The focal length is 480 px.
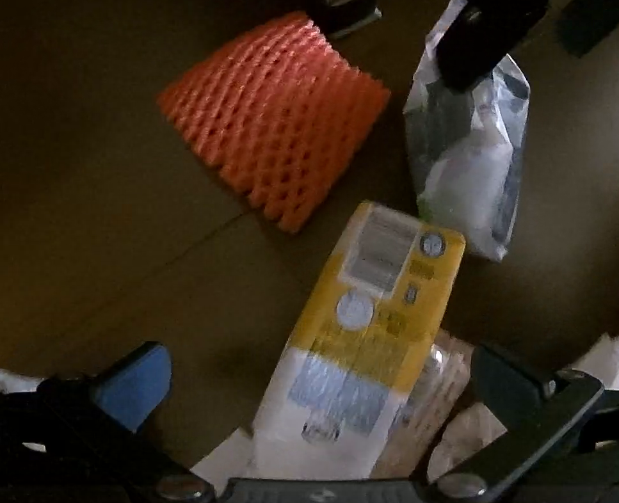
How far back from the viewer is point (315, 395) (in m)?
0.17

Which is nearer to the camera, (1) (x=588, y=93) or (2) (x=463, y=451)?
(2) (x=463, y=451)

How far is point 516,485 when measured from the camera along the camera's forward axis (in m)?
0.06

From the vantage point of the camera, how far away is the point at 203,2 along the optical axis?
0.824ft

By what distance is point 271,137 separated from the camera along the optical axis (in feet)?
0.73

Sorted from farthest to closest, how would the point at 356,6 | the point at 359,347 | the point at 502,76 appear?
the point at 356,6 → the point at 502,76 → the point at 359,347

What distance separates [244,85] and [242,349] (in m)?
0.13

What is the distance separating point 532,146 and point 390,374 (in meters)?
0.15

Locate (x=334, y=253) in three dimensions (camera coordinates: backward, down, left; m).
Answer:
(-0.187, 0.001, -0.010)

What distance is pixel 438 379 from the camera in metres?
0.19

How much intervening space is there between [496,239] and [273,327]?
0.11 m

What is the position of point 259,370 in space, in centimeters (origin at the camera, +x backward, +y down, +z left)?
(-21.3, 5.5, 2.3)

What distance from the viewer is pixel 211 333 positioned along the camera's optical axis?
218 millimetres

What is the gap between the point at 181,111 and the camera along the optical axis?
22.8 centimetres

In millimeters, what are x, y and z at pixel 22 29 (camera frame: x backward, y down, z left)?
(-256, -148, 199)

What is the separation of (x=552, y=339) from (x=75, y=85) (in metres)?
0.29

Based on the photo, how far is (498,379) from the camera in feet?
0.38

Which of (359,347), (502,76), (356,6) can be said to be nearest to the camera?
(359,347)

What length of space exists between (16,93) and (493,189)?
0.28 m

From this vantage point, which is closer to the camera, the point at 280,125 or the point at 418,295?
the point at 418,295

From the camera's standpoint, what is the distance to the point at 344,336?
17.1cm

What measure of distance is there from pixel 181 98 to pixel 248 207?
0.219ft
